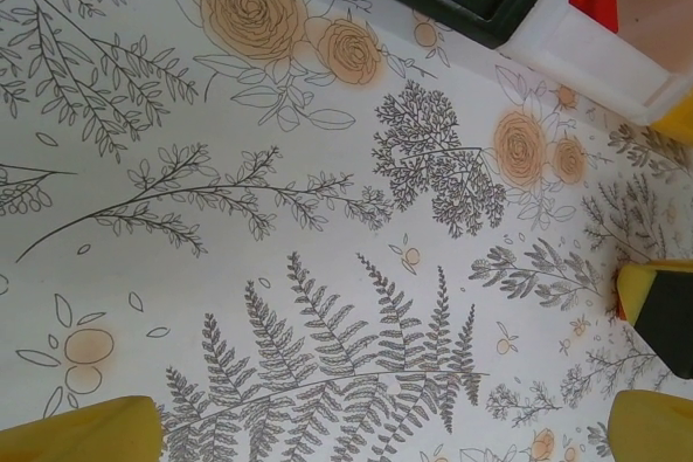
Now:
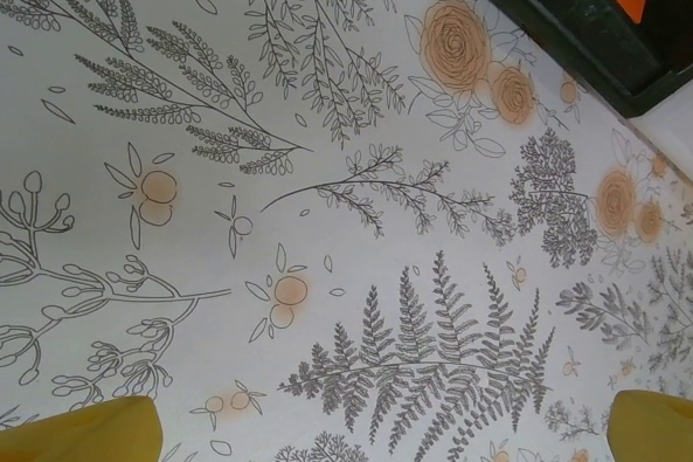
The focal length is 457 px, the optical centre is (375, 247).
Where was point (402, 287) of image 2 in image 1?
[250, 306]
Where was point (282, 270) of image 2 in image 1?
[69, 325]
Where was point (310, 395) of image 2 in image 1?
out of view
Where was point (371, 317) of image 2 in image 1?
[214, 351]
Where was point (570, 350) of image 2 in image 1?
[501, 325]
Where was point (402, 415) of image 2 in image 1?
[290, 452]
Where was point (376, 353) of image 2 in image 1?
[234, 390]
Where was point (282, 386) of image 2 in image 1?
hidden
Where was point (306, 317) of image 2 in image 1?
[121, 372]
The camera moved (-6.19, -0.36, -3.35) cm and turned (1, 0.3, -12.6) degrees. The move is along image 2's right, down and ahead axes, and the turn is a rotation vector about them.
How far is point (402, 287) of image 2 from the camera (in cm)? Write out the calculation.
In image 1: (250, 306)
Lens distortion: small
Without the rotation = (250, 306) rotated by (-1, -0.3, 12.6) degrees = (236, 285)
Parallax in x = 236 − 402 = -166 px
Pixels from centre = 236 − 375 = -139 px
Depth = (focal length × move right − pixels from centre × move ahead) ÷ parallax = (457 × (-6.19) − (-139) × (-3.35)) ÷ (-166) = (-2828.83 − 465.65) ÷ (-166) = -3294.48 ÷ (-166) = 19.8 cm
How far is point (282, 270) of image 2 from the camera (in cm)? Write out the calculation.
In image 1: (69, 325)
Lens distortion: small
Without the rotation = (69, 325) rotated by (-1, -0.3, 12.6) degrees = (54, 264)
Parallax in x = 54 − 282 = -228 px
Pixels from centre = 54 − 375 = -321 px
Depth = (focal length × move right − pixels from centre × move ahead) ÷ parallax = (457 × (-6.19) − (-321) × (-3.35)) ÷ (-228) = (-2828.83 − 1075.35) ÷ (-228) = -3904.18 ÷ (-228) = 17.1 cm
